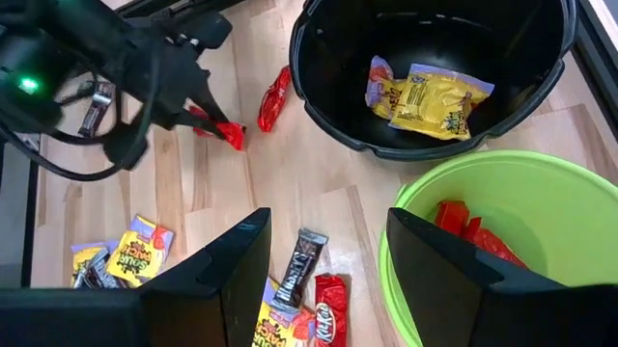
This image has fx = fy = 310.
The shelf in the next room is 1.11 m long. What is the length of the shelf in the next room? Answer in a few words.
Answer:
1.11 m
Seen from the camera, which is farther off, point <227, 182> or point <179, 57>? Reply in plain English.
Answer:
I'd go with point <227, 182>.
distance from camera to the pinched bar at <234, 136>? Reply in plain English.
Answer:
That's 37.5 cm.
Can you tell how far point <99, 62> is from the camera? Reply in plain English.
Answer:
That's 27.0 cm.
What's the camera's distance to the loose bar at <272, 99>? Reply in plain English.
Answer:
37.0 cm or so.
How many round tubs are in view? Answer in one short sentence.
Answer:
There are two round tubs in view.
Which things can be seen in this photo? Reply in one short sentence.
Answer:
There are wrapped sweets, round tubs, a black robot arm and dark gripper jaws over a wood-look surface.
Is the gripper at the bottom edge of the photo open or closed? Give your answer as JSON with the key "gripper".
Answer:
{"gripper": "open"}
